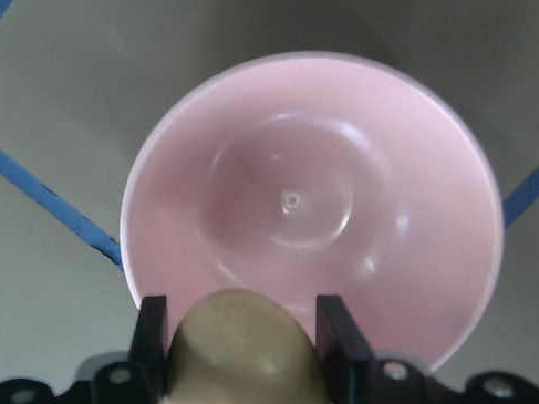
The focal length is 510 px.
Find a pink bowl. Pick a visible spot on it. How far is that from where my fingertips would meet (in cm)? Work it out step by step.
Where the fingertips would meet: pixel (240, 325), depth ≈ 16.0 cm
Pink bowl: pixel (307, 175), depth ≈ 22.8 cm
Forward = object depth - fingertip depth = 22.8 - 16.0 = 6.8 cm
Right of the fingertips ≈ 3.5 cm
Down from the fingertips ≈ -4.2 cm
Distance = √(forward² + right² + down²) = √(6.8² + 3.5² + (-4.2)²) = 8.7 cm
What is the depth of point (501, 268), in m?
0.234
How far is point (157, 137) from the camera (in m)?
0.181
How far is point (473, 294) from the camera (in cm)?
18.4
